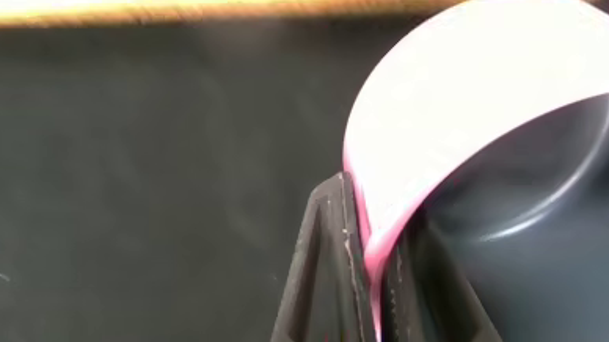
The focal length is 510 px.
Q: How far does pixel 91,170 lie from the point of view of this shot? Reply in plain English.
A: The camera is separated from pixel 91,170 by 10.9 inches.
Q: Give me the direct distance from pixel 10,259 to pixel 21,2. Reply in plain English.
A: The Euclidean distance from pixel 10,259 to pixel 21,2 measures 5.3 inches.
Q: Distance of pixel 339,79 from camera < 7 inches?
A: nope
Q: Please report the distance between the lens and pixel 21,2. Reply in plain English.
A: The camera sees pixel 21,2 at a depth of 9.7 inches.
Q: i need the depth for pixel 10,259
Reply in plain English.
A: The distance from the camera to pixel 10,259 is 10.9 inches.
Q: how far away is pixel 229,104 from pixel 99,331
Reply in plain English.
A: Pixel 229,104 lies at a distance from pixel 99,331 of about 5.8 inches.
